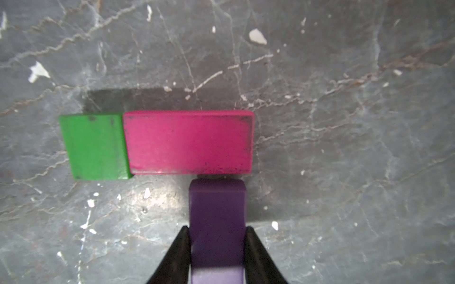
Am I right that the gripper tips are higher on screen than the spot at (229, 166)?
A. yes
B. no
B.
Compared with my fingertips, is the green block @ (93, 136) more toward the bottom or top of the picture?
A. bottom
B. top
B.
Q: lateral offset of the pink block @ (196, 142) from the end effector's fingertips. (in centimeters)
1.1 cm to the left
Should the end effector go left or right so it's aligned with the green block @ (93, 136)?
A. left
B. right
A.
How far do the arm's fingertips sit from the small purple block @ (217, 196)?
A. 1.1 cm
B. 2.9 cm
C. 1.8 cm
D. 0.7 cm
B.
